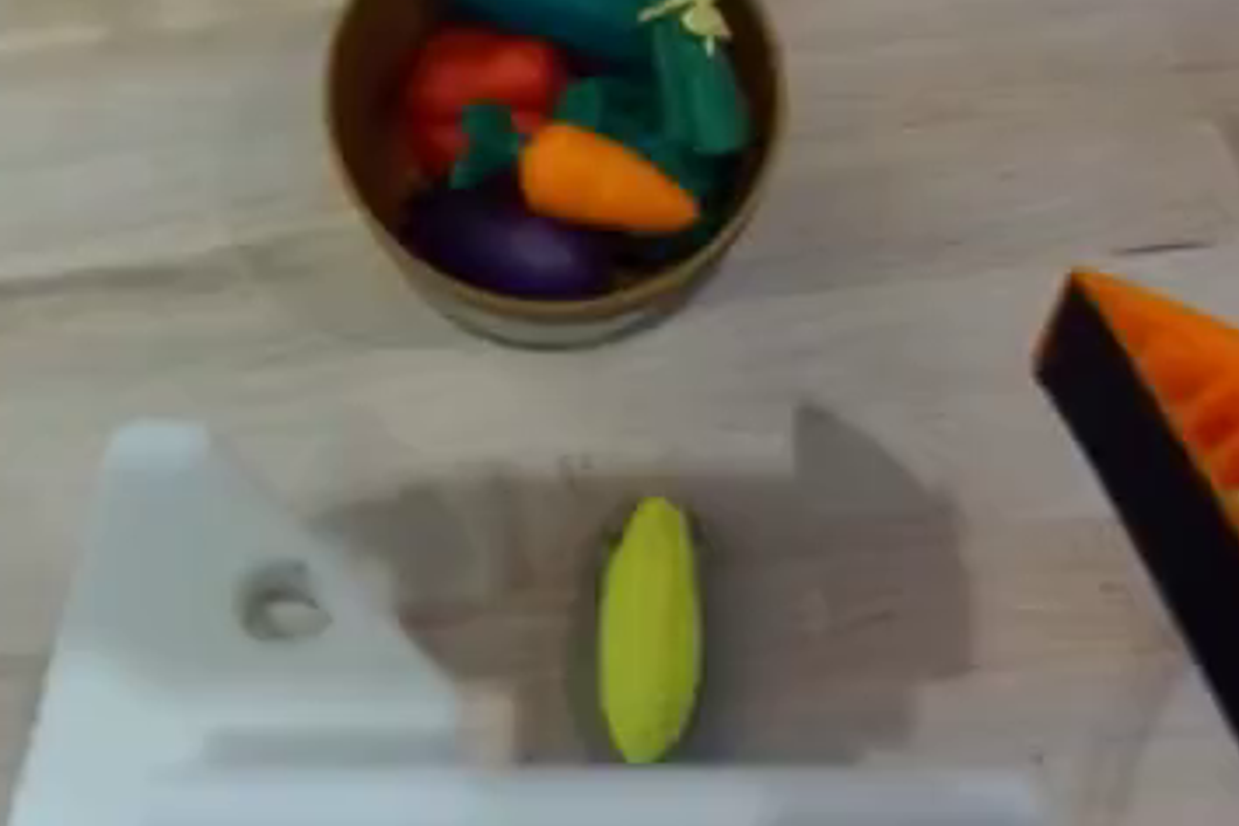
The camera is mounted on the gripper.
The maximum extent of the vegetable seen at <481, 239> is roughly 7.1 centimeters.
The vegetable seen at <481, 239> has a width of 2.8 centimeters.
The vegetable seen at <481, 239> appears at a camera distance of 42.6 centimeters.
